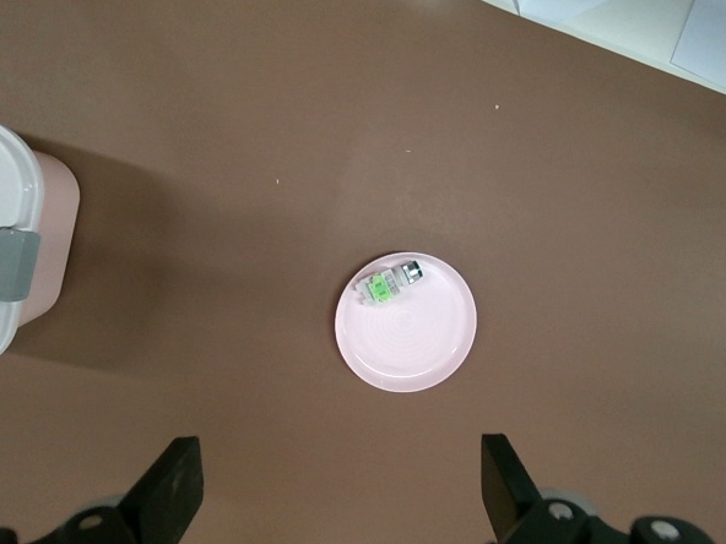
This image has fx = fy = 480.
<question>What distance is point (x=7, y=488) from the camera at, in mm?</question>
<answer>603 millimetres</answer>
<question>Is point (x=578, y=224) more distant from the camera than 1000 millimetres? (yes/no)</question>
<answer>No</answer>
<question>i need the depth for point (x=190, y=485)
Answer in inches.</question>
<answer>6 inches</answer>
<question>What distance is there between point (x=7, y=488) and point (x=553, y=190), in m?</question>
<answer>0.80 metres</answer>
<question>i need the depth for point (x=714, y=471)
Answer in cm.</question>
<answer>70 centimetres</answer>
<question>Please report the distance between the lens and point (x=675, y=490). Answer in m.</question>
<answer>0.70 metres</answer>
